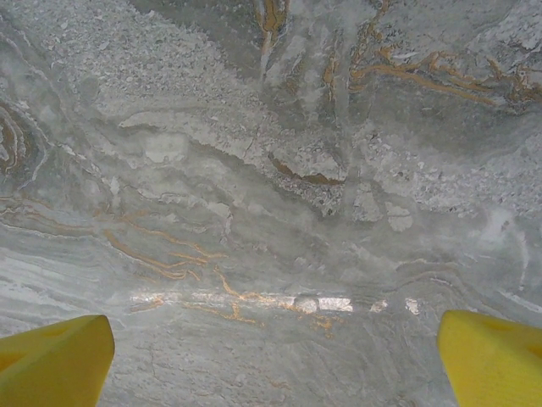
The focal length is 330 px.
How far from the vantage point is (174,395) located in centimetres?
20.4

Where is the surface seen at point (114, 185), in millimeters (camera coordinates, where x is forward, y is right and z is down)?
(181, -86, -10)

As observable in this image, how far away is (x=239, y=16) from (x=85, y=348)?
0.148 meters

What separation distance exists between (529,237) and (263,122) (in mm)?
141

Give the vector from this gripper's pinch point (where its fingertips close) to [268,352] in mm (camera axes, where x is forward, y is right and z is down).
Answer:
(96, -3, 50)

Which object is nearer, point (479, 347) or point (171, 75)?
point (479, 347)

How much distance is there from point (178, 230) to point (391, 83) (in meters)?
0.131

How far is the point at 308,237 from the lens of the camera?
173mm

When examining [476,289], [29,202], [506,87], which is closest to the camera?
[506,87]

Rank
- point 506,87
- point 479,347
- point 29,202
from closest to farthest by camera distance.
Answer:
point 479,347 < point 506,87 < point 29,202

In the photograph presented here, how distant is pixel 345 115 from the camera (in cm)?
15.8

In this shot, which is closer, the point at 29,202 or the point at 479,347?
the point at 479,347

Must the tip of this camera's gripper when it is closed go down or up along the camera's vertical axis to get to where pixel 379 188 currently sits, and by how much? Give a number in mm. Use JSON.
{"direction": "up", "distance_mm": 43}

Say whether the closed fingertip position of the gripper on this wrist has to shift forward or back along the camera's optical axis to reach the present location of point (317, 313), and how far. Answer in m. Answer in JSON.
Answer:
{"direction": "forward", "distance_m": 0.088}

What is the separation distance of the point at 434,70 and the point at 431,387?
166mm

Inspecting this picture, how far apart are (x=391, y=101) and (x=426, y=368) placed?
14.3 cm

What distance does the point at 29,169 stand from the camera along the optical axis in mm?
185

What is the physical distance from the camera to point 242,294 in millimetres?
184

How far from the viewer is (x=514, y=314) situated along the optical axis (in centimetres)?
16.7

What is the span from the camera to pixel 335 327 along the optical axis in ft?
0.595

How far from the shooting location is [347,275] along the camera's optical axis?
175 mm

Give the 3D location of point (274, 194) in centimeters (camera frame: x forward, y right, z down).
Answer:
(17.1, 0.1, -0.5)

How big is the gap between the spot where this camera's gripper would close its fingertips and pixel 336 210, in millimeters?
87

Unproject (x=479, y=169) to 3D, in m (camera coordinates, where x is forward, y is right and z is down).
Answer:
(0.155, 0.098, -0.016)

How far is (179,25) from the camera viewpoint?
0.523 ft

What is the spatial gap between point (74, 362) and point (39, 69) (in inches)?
6.40

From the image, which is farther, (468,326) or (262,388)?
(262,388)
